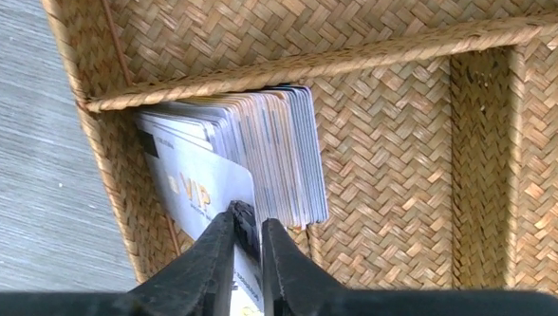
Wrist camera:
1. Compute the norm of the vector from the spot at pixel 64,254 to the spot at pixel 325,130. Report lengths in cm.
17.8 cm
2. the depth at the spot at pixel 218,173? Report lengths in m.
0.143 m
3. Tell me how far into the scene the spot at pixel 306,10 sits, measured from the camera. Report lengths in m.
0.210 m
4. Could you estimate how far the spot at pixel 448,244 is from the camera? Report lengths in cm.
24.9 cm
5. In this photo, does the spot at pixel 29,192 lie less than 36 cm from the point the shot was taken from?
Yes
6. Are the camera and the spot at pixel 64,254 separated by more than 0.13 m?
Yes
